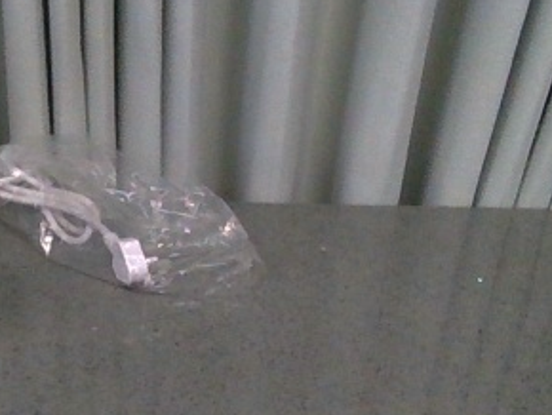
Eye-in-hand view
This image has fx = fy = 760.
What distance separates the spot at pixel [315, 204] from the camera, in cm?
Roughly 70.6 cm from the viewpoint.
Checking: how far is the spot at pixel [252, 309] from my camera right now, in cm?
About 53.5 cm.
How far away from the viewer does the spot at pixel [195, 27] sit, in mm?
Roughly 623 mm.
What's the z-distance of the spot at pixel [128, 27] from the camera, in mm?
620 mm from the camera.
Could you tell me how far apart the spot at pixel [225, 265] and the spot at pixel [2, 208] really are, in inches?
I'd say 8.2 in.
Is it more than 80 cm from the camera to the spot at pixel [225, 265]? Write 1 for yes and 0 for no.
0
